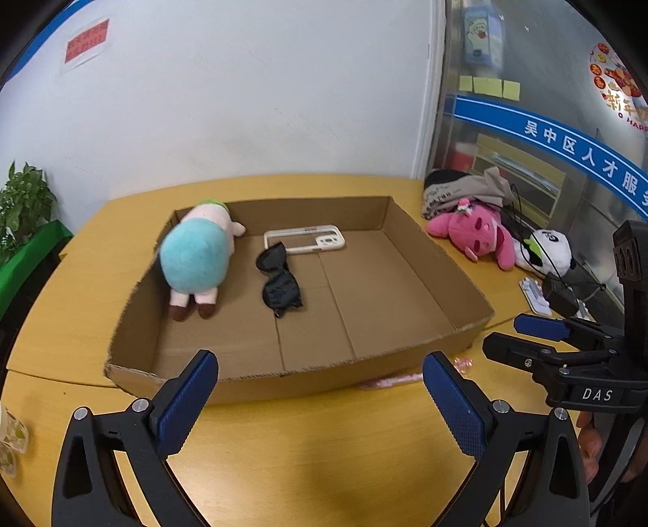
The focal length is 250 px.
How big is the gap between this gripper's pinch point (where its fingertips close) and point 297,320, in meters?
0.201

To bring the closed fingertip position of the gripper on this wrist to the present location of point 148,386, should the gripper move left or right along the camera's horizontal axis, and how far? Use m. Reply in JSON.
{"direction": "left", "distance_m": 0.154}

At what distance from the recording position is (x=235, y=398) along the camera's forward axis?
0.695 feet

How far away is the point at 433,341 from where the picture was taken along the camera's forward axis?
0.731ft

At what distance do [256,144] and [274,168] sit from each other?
0.378 feet

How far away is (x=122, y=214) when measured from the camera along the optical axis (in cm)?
58.7

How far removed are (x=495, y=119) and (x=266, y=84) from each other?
82.4 centimetres

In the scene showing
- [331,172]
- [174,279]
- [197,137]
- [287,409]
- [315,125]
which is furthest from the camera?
[331,172]

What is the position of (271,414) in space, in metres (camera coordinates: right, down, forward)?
(-0.051, 0.141, 0.230)

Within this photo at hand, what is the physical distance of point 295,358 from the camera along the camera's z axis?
0.923ft

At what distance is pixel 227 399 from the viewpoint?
21.2 centimetres

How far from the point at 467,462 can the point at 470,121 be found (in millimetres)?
1093

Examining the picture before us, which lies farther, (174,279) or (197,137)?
(197,137)

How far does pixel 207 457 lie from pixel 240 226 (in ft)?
1.210

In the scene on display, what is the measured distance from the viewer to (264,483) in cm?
17.2

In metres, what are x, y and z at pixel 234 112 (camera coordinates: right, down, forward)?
(-0.292, -0.569, 0.670)

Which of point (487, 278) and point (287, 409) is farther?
point (487, 278)

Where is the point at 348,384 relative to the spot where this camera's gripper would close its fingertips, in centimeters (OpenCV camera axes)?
(3.1, 7.8, 12.1)

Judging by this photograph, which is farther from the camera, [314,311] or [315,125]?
[315,125]

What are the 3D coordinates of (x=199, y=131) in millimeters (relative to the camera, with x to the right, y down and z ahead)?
(-417, -513, 675)

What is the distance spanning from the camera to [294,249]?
0.440 metres

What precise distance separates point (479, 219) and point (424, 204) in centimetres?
22.4

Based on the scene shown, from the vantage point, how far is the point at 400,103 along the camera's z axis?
768 mm

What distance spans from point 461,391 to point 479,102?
1077 millimetres

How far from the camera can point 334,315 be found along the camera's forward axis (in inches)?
13.41

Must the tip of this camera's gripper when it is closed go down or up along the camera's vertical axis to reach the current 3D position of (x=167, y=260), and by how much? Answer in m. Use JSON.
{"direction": "up", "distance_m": 0.059}

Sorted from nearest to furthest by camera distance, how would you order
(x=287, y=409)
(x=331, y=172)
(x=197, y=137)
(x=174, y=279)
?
(x=287, y=409), (x=174, y=279), (x=197, y=137), (x=331, y=172)
